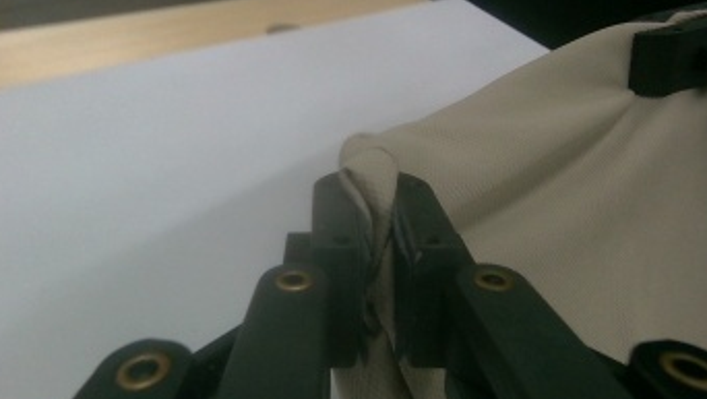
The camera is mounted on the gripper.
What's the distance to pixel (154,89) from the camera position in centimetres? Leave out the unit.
29.2
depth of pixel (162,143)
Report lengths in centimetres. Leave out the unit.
26.1
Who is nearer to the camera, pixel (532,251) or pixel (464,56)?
pixel (532,251)
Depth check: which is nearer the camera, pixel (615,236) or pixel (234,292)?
pixel (615,236)
